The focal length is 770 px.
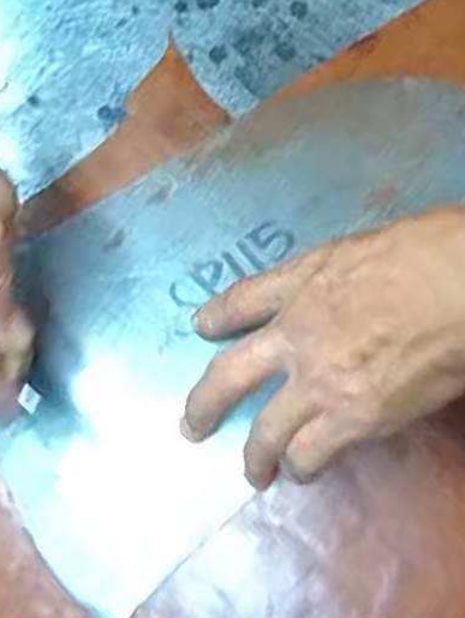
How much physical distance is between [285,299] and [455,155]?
141 mm

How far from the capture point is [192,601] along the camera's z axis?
354 millimetres

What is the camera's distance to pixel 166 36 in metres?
0.41

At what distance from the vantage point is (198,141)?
1.294 feet

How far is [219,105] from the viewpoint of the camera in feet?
1.30

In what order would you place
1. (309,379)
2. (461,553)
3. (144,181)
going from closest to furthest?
(309,379)
(461,553)
(144,181)

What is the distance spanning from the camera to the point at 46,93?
40.7 cm

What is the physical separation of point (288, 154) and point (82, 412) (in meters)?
0.16

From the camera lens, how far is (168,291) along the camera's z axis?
1.251ft

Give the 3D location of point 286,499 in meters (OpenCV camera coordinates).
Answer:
(0.025, 0.083, 0.360)

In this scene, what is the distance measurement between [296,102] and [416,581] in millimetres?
234

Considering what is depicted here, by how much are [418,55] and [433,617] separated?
0.27 meters

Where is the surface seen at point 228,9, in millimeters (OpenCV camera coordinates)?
(-3, -165, 408)

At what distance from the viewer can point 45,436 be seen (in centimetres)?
37.0

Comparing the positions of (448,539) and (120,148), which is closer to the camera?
(448,539)

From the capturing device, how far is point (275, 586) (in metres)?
0.35

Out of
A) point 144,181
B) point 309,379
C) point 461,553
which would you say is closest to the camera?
point 309,379

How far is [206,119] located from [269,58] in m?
0.05

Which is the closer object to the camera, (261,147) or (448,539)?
(448,539)

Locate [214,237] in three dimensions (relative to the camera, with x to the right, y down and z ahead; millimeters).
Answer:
(-9, -36, 383)

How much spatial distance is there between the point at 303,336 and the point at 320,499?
0.10m

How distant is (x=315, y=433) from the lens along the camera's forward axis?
0.975 feet
